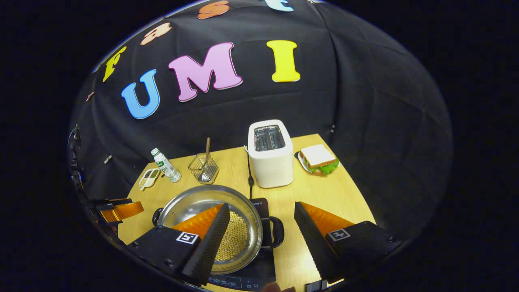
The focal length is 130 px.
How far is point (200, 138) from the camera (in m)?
0.740
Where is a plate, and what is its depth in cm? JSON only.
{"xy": [303, 165], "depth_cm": 46.5}
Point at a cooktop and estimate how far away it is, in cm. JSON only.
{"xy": [259, 203], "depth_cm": 33.2}
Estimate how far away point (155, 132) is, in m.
0.620
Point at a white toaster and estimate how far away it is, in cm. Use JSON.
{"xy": [269, 154], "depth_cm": 33.8}
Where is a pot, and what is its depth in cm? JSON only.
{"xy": [194, 202], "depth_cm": 27.9}
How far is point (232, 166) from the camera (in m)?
0.569
